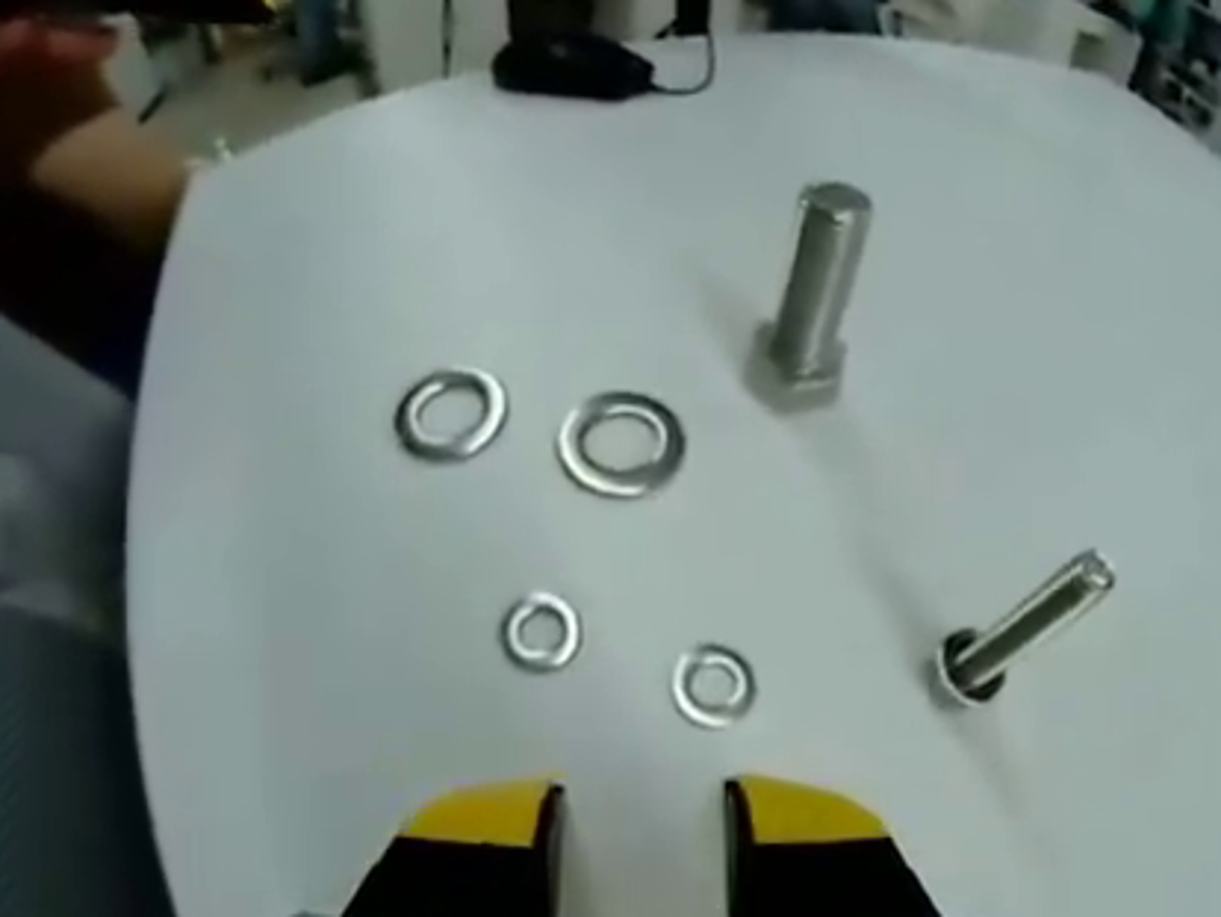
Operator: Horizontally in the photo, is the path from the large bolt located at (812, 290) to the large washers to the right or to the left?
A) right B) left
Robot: B) left
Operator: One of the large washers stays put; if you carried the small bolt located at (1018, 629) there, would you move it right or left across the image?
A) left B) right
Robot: A) left
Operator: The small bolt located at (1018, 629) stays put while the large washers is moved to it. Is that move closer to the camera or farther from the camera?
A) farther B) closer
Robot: B) closer
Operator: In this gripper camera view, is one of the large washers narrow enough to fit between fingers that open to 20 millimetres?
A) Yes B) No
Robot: B) No
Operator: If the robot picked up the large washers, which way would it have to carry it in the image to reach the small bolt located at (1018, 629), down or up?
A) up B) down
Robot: B) down
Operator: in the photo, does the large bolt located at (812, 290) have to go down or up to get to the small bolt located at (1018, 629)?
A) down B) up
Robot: A) down
